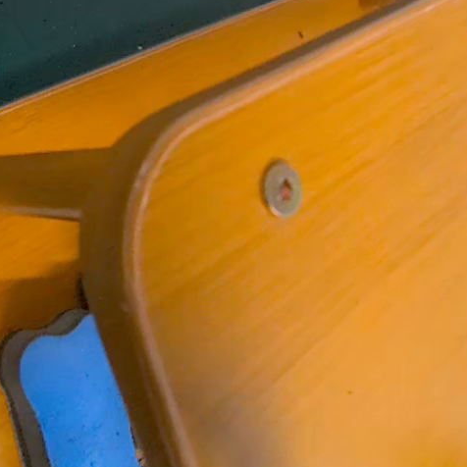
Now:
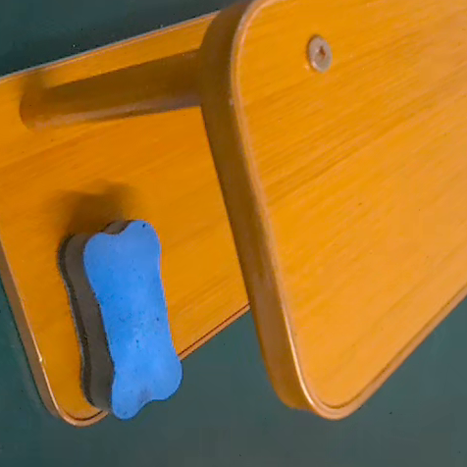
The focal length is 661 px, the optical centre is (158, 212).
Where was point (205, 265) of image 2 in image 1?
hidden
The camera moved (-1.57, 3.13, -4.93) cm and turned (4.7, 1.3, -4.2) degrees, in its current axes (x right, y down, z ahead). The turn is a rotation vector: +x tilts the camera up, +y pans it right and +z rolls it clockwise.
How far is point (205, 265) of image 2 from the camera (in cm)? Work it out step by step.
In image 1: hidden, so can't triangulate
Estimated depth ≈ 31.2 cm
